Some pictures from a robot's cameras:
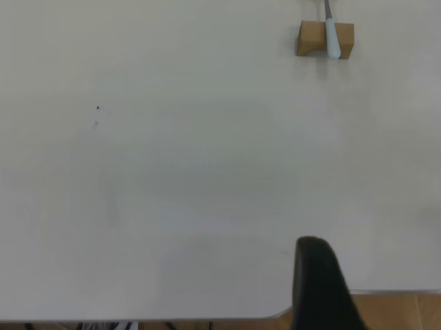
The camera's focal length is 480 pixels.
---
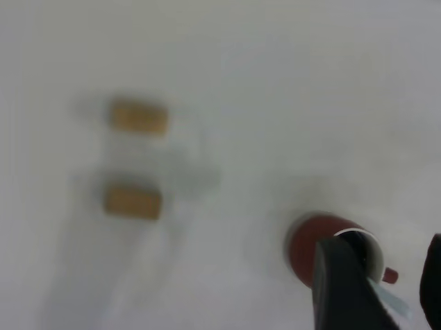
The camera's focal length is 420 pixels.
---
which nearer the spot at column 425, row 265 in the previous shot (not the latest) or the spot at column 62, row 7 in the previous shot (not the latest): spot at column 425, row 265 in the previous shot (not the latest)
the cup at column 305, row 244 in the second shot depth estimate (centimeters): 50.1
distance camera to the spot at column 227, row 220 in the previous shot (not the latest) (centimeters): 49.7
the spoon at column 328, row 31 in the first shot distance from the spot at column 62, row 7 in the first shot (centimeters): 33.6
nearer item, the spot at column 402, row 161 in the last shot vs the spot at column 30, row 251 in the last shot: spot at column 30, row 251 in the last shot
